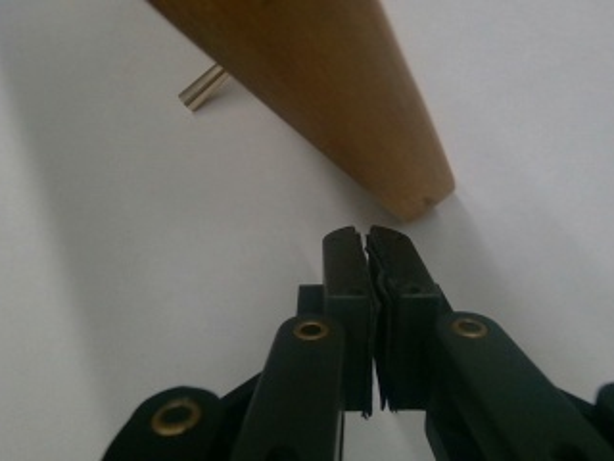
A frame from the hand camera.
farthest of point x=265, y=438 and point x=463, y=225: Point x=463, y=225
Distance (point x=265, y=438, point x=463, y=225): 4.4 inches
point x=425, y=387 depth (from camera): 2.9 inches
